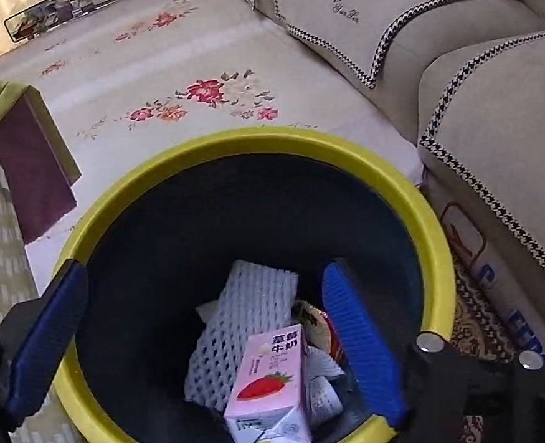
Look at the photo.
The camera sees the pink carton at pixel (267, 389) at a depth of 24.1 cm.
Measured point to point, the pink carton at pixel (267, 389) and the spot at pixel (3, 33) are 290.8 cm apart.
Between the spot at pixel (133, 127) and the spot at pixel (3, 33), the one lying at greater depth is the spot at pixel (3, 33).
The camera is separated from the spot at pixel (42, 151) by 48.6 cm.
Looking through the camera, the spot at pixel (366, 17) is about 78.7 cm away.
